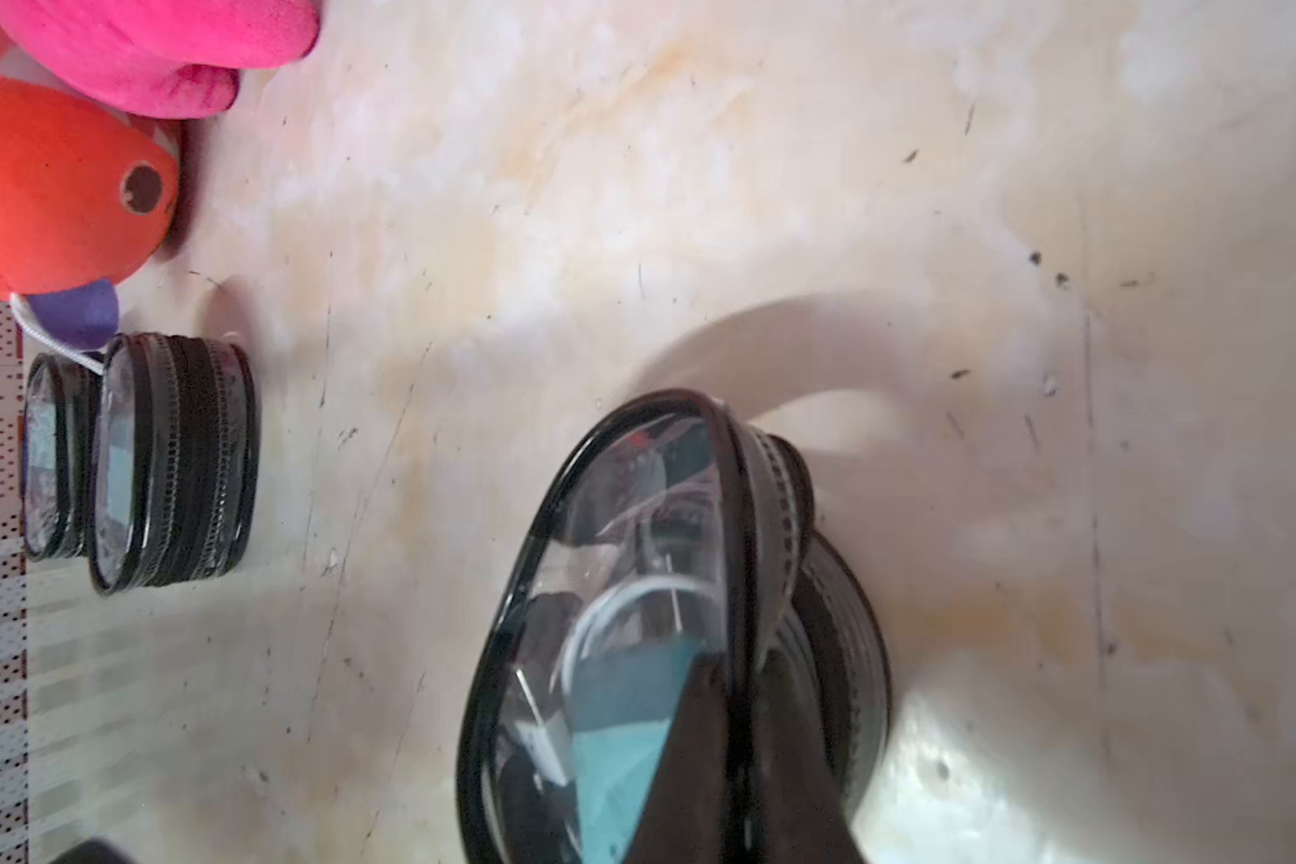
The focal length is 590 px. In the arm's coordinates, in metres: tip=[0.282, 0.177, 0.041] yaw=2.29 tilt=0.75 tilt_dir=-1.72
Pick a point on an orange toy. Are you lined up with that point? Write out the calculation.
Orange toy: at (37, 182)
Going straight down, the gripper lands at: (823, 636)
Error right in the picture ≈ -0.311 m
Error up in the picture ≈ 0.131 m
Picture right, in the arm's axes = (cos(yaw), sin(yaw)) = (cos(2.29), sin(2.29)) = (-0.659, 0.752)
Picture up, in the arm's axes = (-sin(yaw), cos(yaw)) = (-0.752, -0.659)
Move = error right × picture right + error up × picture up = -0.311 × (-0.659, 0.752) + 0.131 × (-0.752, -0.659) = (0.106, -0.320) m
Target = tip + move = (0.282, 0.177) + (0.106, -0.320) = (0.388, -0.143) m
Distance to move = √(0.106² + (-0.320)²) = 0.337 m
Lined up (within 0.02 m)? 0.337 ≥ 0.02, so no
